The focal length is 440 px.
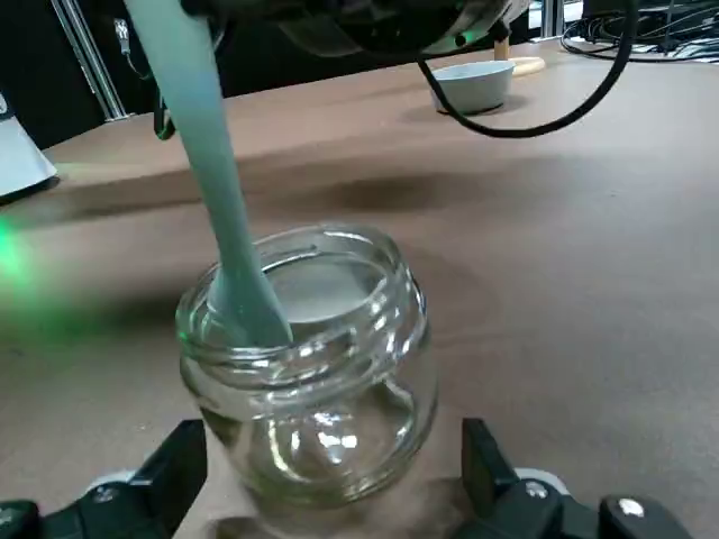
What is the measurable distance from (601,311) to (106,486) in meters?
0.21

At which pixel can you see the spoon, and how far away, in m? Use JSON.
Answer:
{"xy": [220, 202], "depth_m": 0.124}

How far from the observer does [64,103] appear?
985 millimetres

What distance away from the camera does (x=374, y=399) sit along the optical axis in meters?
0.16

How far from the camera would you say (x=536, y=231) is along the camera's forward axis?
0.28m

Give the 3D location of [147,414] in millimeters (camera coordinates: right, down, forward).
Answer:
(-98, 66, 198)

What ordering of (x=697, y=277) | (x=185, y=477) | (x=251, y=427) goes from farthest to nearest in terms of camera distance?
(x=697, y=277), (x=251, y=427), (x=185, y=477)

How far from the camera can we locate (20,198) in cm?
58.7

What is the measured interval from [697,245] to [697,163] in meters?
0.13

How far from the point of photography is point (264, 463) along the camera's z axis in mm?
152

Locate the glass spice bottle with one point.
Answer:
(326,414)

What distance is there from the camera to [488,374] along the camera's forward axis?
185 millimetres

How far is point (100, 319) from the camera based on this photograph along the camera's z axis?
277 mm

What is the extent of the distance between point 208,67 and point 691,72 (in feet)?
2.25

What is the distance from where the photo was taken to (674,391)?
0.533 feet

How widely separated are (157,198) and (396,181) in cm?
26.8

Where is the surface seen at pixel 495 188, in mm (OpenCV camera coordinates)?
(109, -67, 351)

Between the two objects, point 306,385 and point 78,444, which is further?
point 78,444
